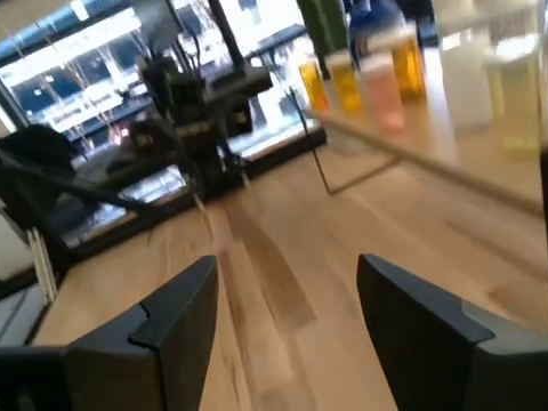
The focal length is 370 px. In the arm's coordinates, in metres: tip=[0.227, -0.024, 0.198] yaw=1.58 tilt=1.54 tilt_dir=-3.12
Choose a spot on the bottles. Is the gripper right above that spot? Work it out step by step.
Bottles: pixel (377, 69)
Where the gripper would land: below the picture
Offset right in the picture ≈ 0.096 m
Offset up in the picture ≈ 0.226 m
Picture right, in the arm's axes = (cos(yaw), sin(yaw)) = (cos(1.58), sin(1.58)) = (-0.009, 1.000)
Picture up, in the arm's axes = (-sin(yaw), cos(yaw)) = (-1.000, -0.009)
Move = offset right × picture right + offset up × picture up = 0.096 × (-0.009, 1.000) + 0.226 × (-1.000, -0.009) = (-0.227, 0.094) m
New position = tip + move = (0.227, -0.024) + (-0.227, 0.094) = (0.000, 0.070) m
Length of the move = √((-0.227)² + 0.094²) = 0.246 m
Lined up (within 0.02 m)? 0.246 ≥ 0.02, so no
